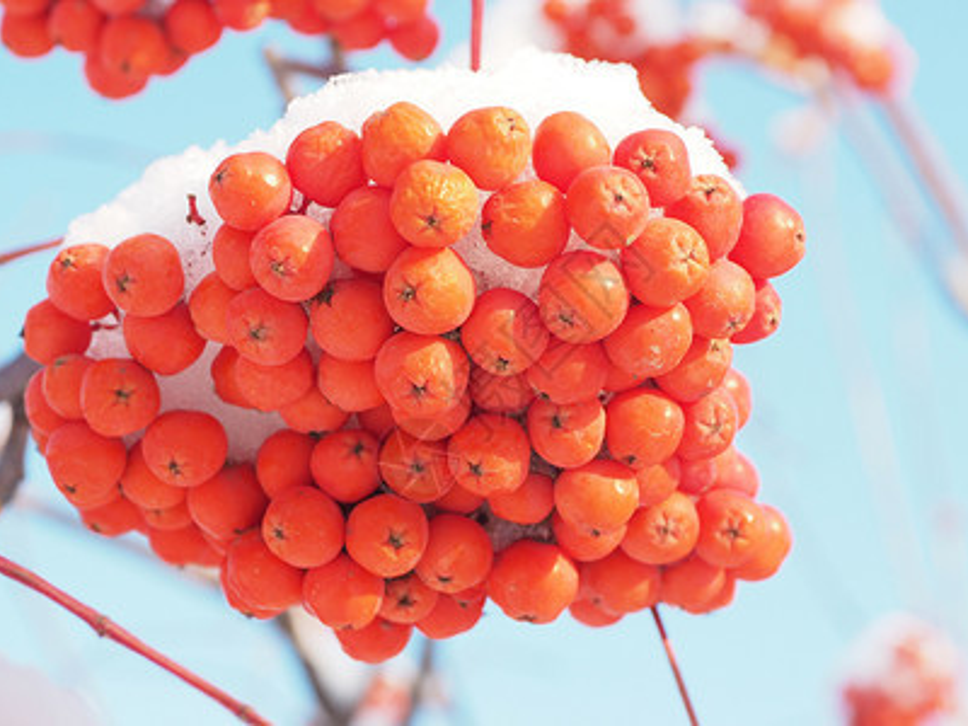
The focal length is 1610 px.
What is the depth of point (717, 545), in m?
0.19
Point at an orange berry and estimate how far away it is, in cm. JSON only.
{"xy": [422, 373], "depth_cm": 16.4}
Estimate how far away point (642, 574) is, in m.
0.19
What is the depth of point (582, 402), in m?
0.17
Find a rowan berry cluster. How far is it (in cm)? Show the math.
Pixel: (431, 378)
Edge pixels: (32, 400), (773, 327)
Span in pixels = √((773 - 32)² + (400 - 327)²) = 745 px
Real span ≈ 8.0 cm
Depth = focal length × real span / span in pixels = 1610 × 8.0 / 745 = 17.3 cm
